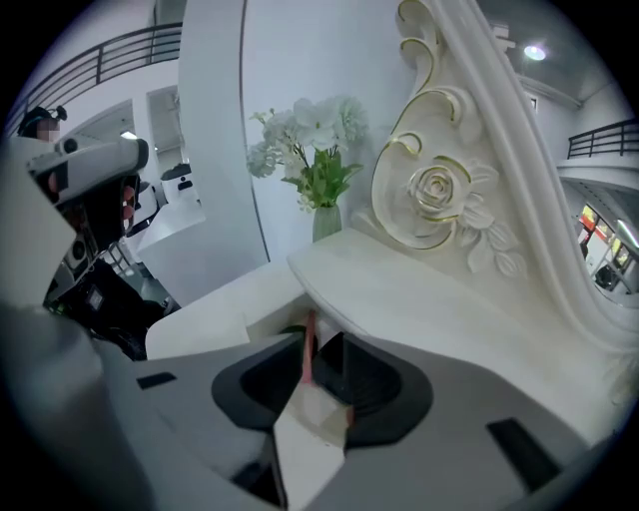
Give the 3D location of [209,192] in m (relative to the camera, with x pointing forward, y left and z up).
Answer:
(0.527, 0.479, 0.284)

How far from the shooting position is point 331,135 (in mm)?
107

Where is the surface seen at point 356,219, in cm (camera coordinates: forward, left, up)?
(23.4, -5.7, 6.3)

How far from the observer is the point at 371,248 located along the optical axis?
0.21m

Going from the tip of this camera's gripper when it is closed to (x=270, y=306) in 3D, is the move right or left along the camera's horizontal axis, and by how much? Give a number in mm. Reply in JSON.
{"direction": "left", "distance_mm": 52}

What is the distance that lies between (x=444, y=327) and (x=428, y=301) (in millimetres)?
32

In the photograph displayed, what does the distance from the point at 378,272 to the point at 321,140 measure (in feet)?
0.50

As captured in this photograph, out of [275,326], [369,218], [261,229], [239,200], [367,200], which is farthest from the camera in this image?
[261,229]

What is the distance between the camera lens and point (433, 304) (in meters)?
0.13

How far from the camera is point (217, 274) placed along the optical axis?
2.377ft

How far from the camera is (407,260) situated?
0.615 feet

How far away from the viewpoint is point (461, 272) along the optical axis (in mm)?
143

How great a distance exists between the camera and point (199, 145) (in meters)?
0.41

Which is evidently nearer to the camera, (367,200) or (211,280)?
(367,200)

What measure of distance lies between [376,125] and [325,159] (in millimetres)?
108

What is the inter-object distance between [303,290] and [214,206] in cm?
65.2

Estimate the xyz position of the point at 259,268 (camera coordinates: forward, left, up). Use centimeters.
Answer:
(31.1, 13.4, -2.3)

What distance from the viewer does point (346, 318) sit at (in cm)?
13.0

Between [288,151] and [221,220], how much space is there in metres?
0.66

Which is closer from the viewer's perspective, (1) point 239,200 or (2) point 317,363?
(2) point 317,363

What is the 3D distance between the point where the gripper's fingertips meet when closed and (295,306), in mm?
83

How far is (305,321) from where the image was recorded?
20.3 cm

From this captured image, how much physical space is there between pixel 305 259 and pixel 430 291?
0.517ft

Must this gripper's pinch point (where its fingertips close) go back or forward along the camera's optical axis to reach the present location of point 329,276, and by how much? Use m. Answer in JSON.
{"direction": "forward", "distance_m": 0.065}

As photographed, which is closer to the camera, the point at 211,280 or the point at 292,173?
the point at 292,173

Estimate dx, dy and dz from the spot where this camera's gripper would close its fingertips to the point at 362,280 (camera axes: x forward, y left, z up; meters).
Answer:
(0.059, -0.054, 0.028)

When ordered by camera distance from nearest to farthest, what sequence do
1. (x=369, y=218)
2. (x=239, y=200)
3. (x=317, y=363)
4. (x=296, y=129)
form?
1. (x=296, y=129)
2. (x=317, y=363)
3. (x=369, y=218)
4. (x=239, y=200)
